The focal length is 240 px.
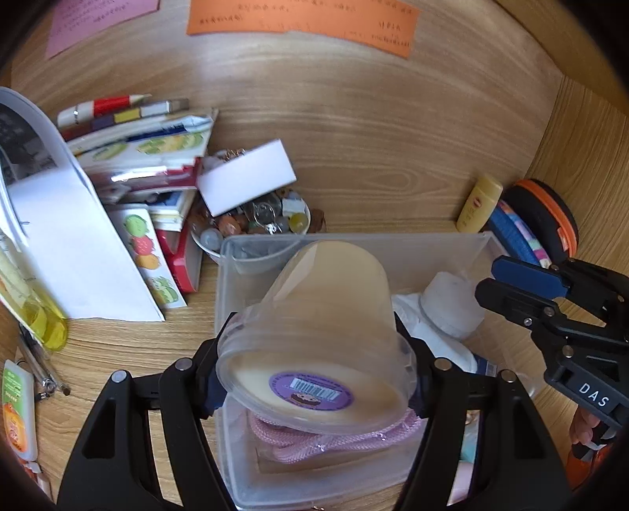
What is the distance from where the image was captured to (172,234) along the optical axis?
5.86 inches

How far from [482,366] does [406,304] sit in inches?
4.11

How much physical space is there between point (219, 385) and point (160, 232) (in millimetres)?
112

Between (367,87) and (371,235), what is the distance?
5.92 inches

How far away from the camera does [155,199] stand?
132 mm

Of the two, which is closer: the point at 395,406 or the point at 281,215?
the point at 395,406

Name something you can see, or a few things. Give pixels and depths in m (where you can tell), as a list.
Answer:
- clear plastic tub [319, 334]
- white round jar [452, 307]: 0.180 m
- clear storage bin [407, 262]

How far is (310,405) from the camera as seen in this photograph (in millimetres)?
74

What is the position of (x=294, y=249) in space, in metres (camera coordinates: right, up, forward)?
(-0.014, 0.003, 0.175)

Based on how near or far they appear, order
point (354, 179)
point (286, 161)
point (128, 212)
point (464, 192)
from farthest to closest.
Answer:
point (464, 192), point (354, 179), point (286, 161), point (128, 212)

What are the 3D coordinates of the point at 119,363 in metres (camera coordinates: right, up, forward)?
(-0.167, -0.093, 0.140)

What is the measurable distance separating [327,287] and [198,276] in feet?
0.538

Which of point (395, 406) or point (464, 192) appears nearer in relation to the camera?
point (395, 406)

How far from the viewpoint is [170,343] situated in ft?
0.547

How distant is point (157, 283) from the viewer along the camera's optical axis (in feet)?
0.527

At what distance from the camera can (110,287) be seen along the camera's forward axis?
0.453ft

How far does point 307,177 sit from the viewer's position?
255 mm

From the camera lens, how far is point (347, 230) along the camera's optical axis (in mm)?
300
